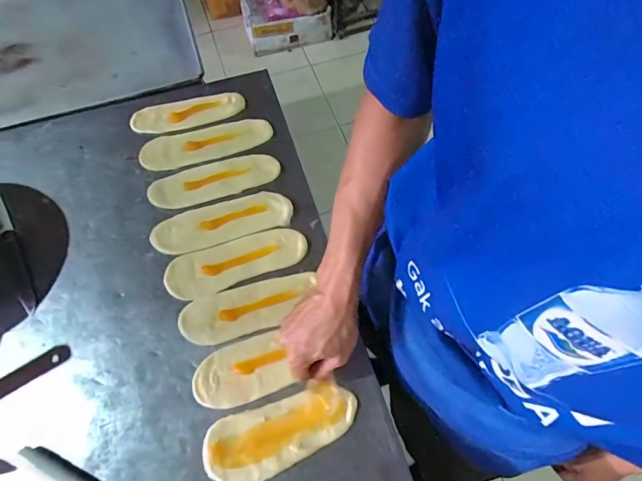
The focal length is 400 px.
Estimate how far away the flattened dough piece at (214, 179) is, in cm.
61.8
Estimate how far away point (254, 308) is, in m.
0.530
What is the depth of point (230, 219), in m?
0.581
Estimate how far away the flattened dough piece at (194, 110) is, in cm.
67.0
